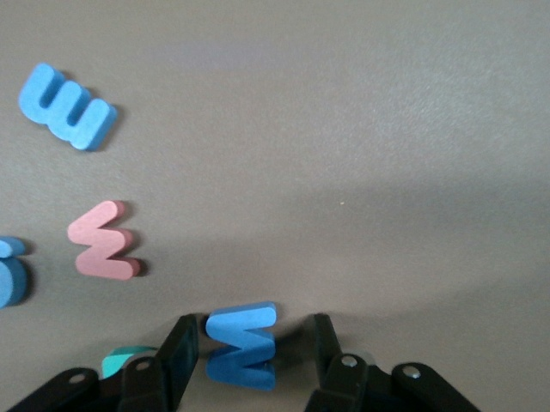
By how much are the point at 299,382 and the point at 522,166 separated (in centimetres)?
14.6

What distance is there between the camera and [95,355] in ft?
0.512

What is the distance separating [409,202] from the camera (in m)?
0.154

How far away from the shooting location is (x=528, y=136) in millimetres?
153

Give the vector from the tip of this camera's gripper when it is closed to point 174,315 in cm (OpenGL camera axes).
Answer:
(-3.7, 0.9, 0.8)

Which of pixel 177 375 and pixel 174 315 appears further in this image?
pixel 174 315

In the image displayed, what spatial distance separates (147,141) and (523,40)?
17.8cm

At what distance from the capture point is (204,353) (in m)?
0.156

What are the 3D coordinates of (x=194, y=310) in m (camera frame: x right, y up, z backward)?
(-0.039, -0.048, -0.155)

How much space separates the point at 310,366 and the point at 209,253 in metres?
0.072

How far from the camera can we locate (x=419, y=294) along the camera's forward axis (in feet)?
0.510

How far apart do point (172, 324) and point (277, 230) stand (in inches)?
2.62

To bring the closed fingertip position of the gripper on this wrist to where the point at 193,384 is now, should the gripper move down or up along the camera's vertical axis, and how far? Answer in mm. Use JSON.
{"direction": "down", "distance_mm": 25}

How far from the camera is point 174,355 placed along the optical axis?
0.123 metres

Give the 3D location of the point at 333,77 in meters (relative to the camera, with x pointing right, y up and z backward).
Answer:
(0.026, 0.059, -0.151)

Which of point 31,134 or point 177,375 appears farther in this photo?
point 31,134

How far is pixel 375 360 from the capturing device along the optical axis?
0.157 metres

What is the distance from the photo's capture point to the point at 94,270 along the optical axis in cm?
14.5

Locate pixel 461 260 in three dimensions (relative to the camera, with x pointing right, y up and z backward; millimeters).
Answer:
(87, -25, -155)

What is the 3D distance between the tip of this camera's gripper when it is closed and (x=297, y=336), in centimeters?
2.2

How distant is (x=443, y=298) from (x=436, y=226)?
0.034 m

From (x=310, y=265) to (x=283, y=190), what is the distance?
0.037m

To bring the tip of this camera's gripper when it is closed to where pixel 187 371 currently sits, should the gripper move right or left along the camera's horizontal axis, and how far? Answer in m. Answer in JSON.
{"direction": "left", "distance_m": 0.027}

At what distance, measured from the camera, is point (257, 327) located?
0.485 feet

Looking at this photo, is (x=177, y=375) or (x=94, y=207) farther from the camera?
(x=94, y=207)
